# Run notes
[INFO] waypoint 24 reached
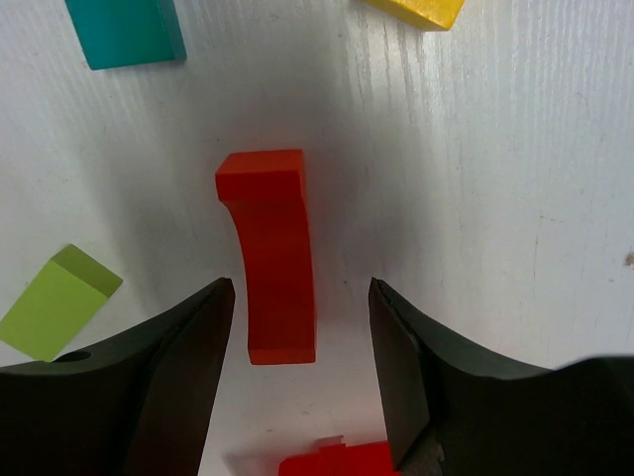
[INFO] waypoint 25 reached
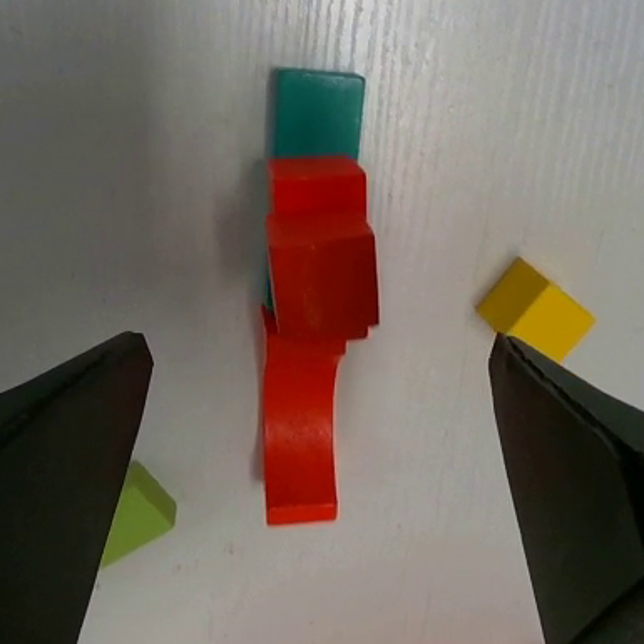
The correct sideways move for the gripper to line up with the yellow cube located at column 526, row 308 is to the right.
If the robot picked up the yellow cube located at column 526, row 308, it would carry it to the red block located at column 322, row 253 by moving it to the left in the frame.
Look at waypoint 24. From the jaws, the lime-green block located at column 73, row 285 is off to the left as seen in the photo.
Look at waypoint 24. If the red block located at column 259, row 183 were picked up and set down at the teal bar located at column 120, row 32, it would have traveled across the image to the left.
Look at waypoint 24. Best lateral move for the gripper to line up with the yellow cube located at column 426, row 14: right.
